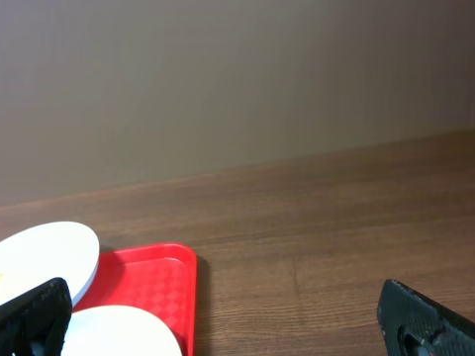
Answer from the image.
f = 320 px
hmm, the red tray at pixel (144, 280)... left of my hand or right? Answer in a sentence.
In the photo, the red tray at pixel (144, 280) is found to the left of the gripper.
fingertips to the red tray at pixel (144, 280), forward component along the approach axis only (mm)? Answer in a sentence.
The fingertips would draw even with the red tray at pixel (144, 280) after a forward move of 221 mm.
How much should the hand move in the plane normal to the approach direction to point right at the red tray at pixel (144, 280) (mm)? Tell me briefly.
Move 96 mm to the left and 198 mm down.
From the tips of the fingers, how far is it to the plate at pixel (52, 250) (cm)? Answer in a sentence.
The gap between the jaw tips and the plate at pixel (52, 250) is about 41.1 cm.
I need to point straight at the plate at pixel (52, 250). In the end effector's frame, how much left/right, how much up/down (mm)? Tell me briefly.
Shift 233 mm to the left and 197 mm down.
